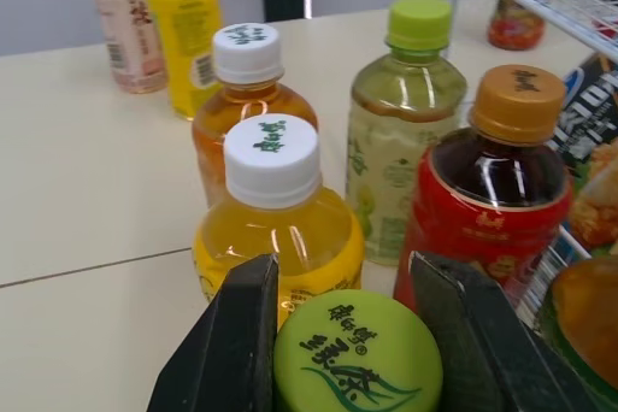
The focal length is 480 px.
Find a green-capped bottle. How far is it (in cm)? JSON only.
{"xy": [357, 363], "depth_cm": 7.9}
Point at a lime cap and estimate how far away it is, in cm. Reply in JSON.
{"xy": [418, 19], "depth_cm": 21.7}
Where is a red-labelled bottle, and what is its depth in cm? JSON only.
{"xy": [490, 202], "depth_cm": 17.6}
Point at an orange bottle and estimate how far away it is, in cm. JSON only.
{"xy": [247, 47], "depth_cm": 20.0}
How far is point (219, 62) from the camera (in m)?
0.207
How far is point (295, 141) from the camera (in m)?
0.145
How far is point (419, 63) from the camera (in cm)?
23.5
